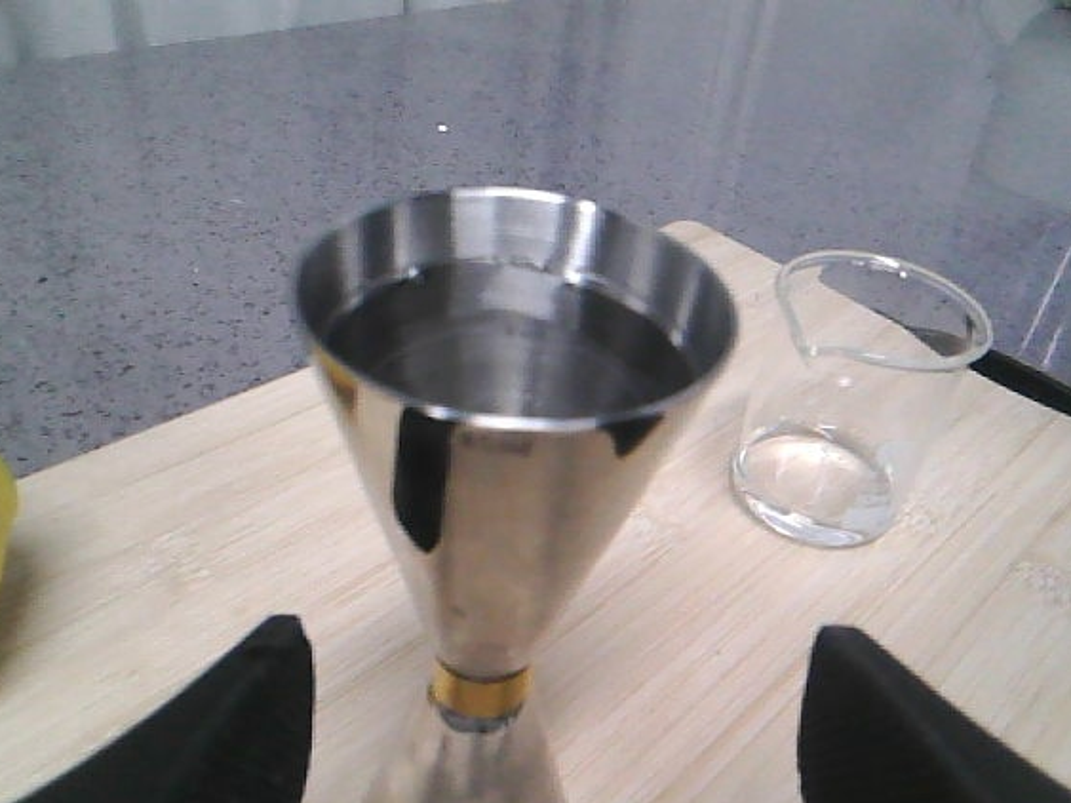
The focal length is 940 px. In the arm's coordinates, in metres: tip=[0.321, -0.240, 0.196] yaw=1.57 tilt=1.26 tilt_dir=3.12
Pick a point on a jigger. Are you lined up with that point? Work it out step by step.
Jigger: at (516, 343)
Where the gripper would land if lowered vertically: (563, 684)
Offset right in the picture ≈ -0.009 m
Offset up in the picture ≈ 0.018 m
Picture right, in the arm's axes = (cos(yaw), sin(yaw)) = (cos(1.57), sin(1.57)) = (0.001, 1.000)
Picture up, in the arm's axes = (-sin(yaw), cos(yaw)) = (-1.000, 0.001)
Move = offset right × picture right + offset up × picture up = -0.009 × (0.001, 1.000) + 0.018 × (-1.000, 0.001) = (-0.018, -0.009) m
New position = tip + move = (0.321, -0.240) + (-0.018, -0.009) = (0.303, -0.249) m
Distance to move = √((-0.018)² + (-0.009)²) = 0.02012 m
Lined up (within 0.02 m)? 0.02012 ≥ 0.02, so no
